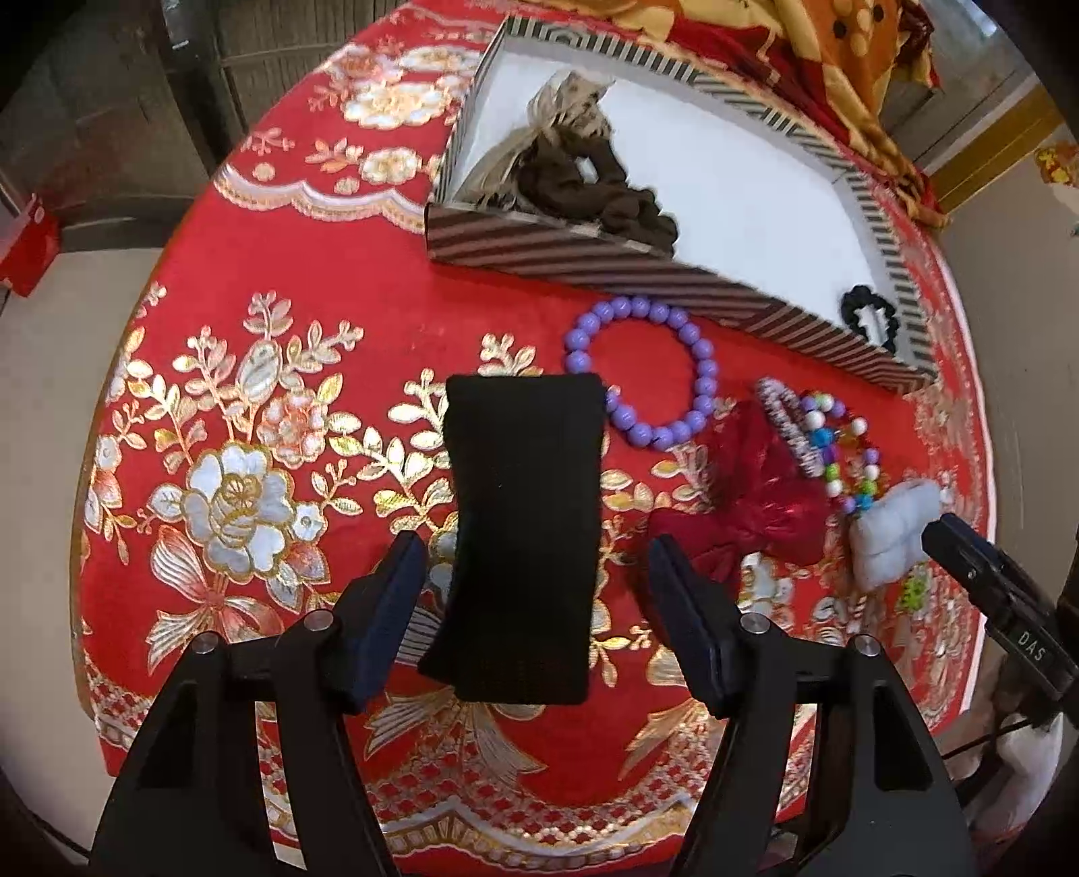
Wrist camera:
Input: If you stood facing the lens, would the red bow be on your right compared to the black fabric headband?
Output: no
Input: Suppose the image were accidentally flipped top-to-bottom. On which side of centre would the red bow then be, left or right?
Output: right
